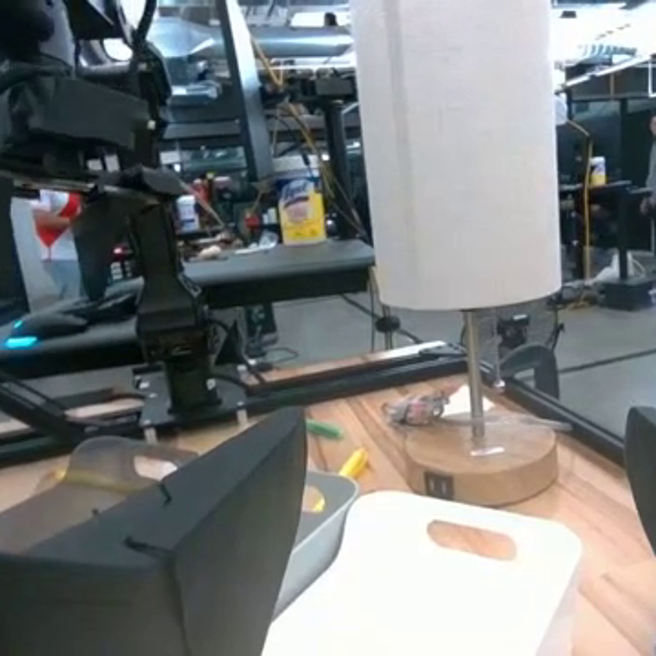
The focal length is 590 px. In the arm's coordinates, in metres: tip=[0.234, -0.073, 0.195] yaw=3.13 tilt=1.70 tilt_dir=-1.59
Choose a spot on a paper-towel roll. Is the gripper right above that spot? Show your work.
Paper-towel roll: at (452, 70)
Going straight down, the gripper lands: below the picture
Gap right in the picture ≈ 0.023 m
Gap up in the picture ≈ 0.316 m
Picture right, in the arm's axes = (cos(yaw), sin(yaw)) = (cos(3.13), sin(3.13)) = (-1.000, 0.012)
Picture up, in the arm's axes = (-sin(yaw), cos(yaw)) = (-0.012, -1.000)
Move = gap right × picture right + gap up × picture up = 0.023 × (-1.000, 0.012) + 0.316 × (-0.012, -1.000) = (-0.027, -0.316) m
New position = tip + move = (0.234, -0.073) + (-0.027, -0.316) = (0.207, -0.389) m
Length of the move = √((-0.027)² + (-0.316)²) = 0.317 m
Lined up (within 0.02 m)? 0.317 ≥ 0.02, so no
